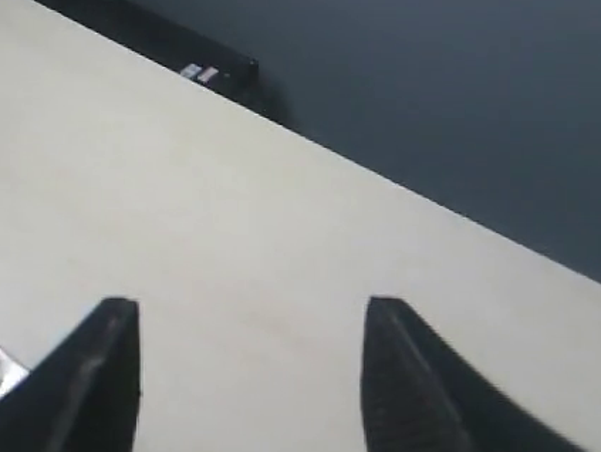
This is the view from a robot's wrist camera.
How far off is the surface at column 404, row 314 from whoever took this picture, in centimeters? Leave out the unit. 11.1
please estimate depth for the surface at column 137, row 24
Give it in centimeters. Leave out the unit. 103.1
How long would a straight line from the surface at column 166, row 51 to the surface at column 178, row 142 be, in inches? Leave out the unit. 18.8
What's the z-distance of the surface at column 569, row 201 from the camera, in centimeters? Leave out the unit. 80.6
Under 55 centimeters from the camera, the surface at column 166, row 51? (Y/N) N.
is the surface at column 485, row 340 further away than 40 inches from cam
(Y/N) N.
